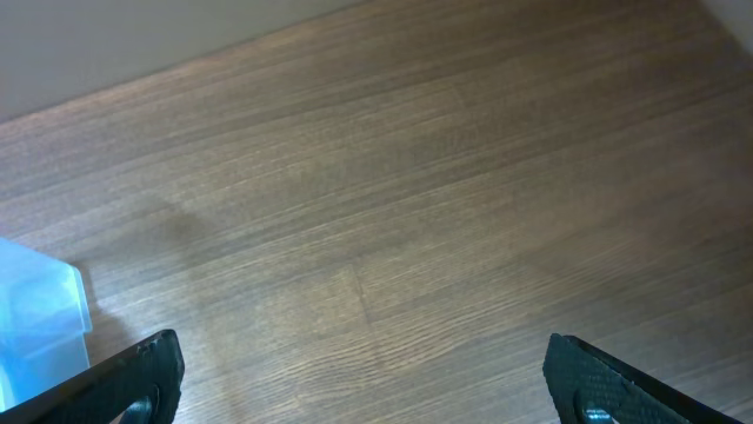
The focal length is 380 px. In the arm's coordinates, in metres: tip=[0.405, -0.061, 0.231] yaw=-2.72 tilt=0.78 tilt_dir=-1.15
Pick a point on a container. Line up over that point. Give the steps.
Container: pixel (45, 322)
Spot straight below the gripper: (374, 350)
Error right in the picture ≈ -0.242 m
Error up in the picture ≈ 0.018 m
Picture right, in the arm's axes = (cos(yaw), sin(yaw)) = (cos(-2.72), sin(-2.72)) = (-0.912, -0.409)
Picture up, in the arm's axes = (-sin(yaw), cos(yaw)) = (0.409, -0.912)
Move = error right * picture right + error up * picture up = -0.242 * (-0.912, -0.409) + 0.018 * (0.409, -0.912) = (0.228, 0.083) m
New position = tip + move = (0.405, -0.061) + (0.228, 0.083) = (0.633, 0.022) m
Length of the move = sqrt(0.228^2 + 0.083^2) = 0.243 m
Lined up already (within 0.02 m)? 0.243 >= 0.02, so no
